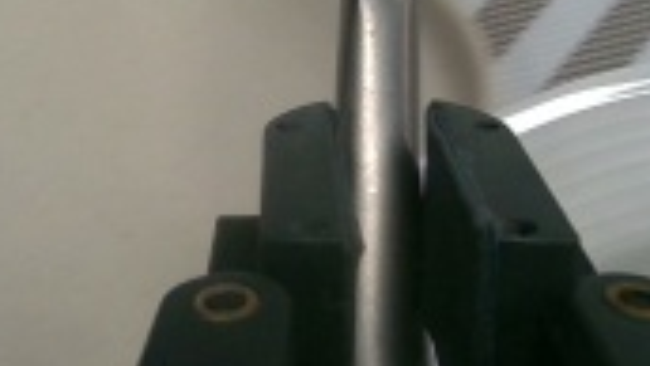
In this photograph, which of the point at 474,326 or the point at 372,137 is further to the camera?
the point at 372,137

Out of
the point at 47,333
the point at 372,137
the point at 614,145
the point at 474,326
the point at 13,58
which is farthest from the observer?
the point at 13,58

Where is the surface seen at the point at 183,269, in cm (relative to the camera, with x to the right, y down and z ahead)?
(-3.0, 1.8, 17.2)

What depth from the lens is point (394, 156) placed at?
4.08 inches

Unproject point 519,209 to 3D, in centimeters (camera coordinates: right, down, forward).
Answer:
(1.9, 0.2, 8.0)

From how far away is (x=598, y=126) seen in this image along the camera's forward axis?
14.3cm

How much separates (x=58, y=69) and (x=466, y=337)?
140mm

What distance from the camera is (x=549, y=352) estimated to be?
76mm

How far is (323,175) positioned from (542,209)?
0.023 meters

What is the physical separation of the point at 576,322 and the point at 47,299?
0.423 feet

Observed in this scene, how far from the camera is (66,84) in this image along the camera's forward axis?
0.615 ft

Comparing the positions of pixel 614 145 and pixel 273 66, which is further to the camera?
pixel 273 66

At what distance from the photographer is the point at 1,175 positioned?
0.181 meters

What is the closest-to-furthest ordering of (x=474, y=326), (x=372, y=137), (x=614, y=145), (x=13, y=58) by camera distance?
(x=474, y=326) → (x=372, y=137) → (x=614, y=145) → (x=13, y=58)

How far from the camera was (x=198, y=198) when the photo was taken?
0.581 feet

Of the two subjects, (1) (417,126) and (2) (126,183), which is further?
(2) (126,183)

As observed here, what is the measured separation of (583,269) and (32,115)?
0.144 metres

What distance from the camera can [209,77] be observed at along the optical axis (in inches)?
7.32

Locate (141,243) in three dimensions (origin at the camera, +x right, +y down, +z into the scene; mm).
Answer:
(-39, 13, 174)

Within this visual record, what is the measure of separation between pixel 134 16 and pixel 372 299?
0.122 meters

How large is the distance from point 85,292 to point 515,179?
0.371 feet

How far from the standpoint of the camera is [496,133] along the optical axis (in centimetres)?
9.6

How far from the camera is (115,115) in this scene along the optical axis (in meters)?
0.184
